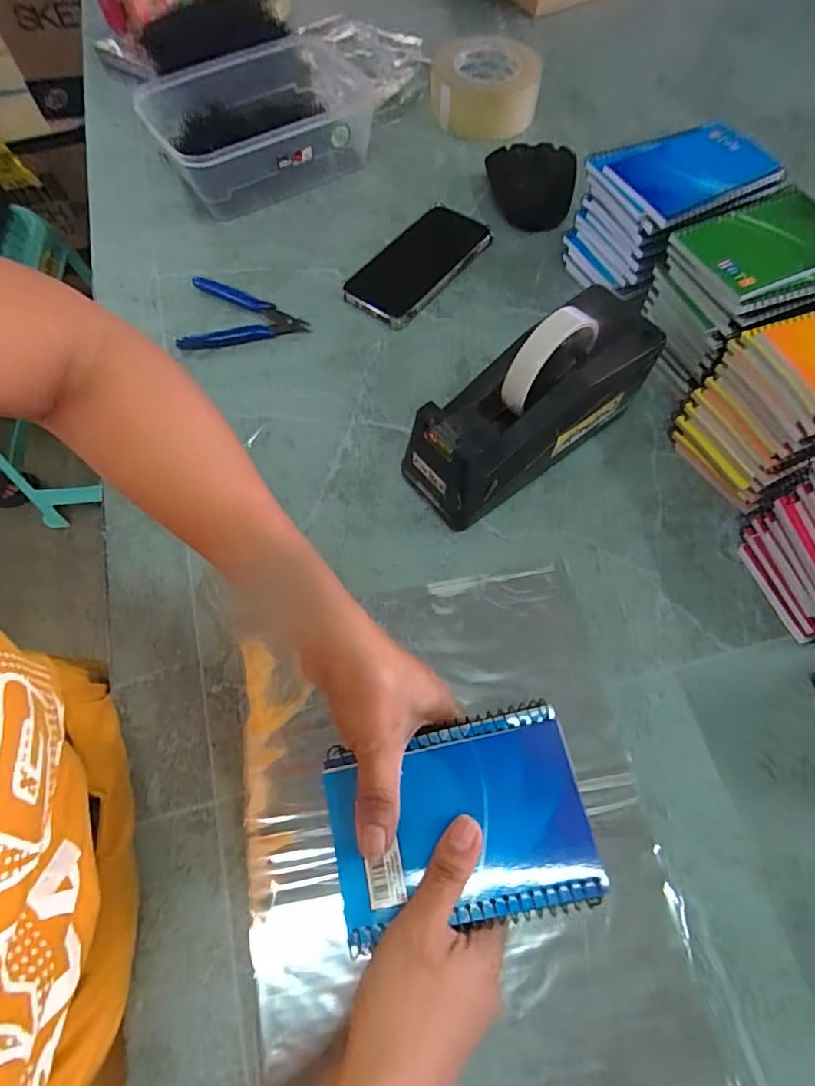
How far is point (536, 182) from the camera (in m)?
0.58
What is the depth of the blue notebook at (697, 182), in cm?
46.5
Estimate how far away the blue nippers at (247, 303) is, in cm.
51.5
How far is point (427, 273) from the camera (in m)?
0.54
